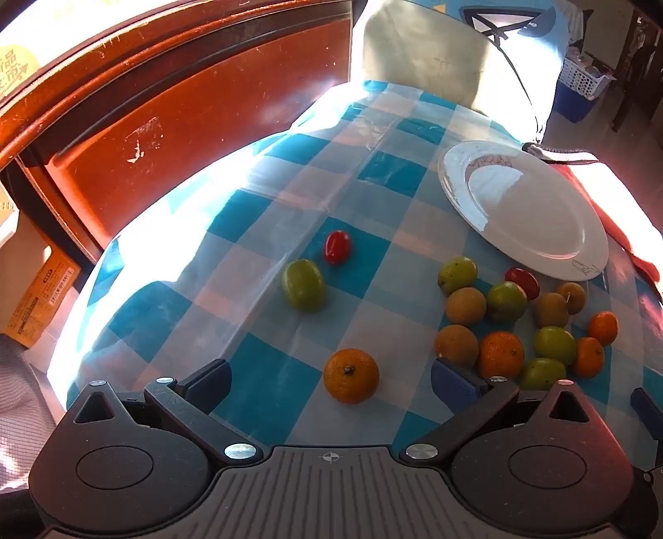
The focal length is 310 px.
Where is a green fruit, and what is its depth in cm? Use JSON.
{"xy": [302, 281], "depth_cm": 19.0}
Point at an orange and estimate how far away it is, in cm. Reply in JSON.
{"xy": [351, 375], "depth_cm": 15.5}
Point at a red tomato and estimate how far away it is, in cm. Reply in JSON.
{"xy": [337, 244], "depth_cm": 21.4}
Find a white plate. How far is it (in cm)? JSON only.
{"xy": [514, 199], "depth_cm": 25.4}
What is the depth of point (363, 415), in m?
0.166
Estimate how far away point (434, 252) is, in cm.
22.4
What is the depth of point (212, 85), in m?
0.216
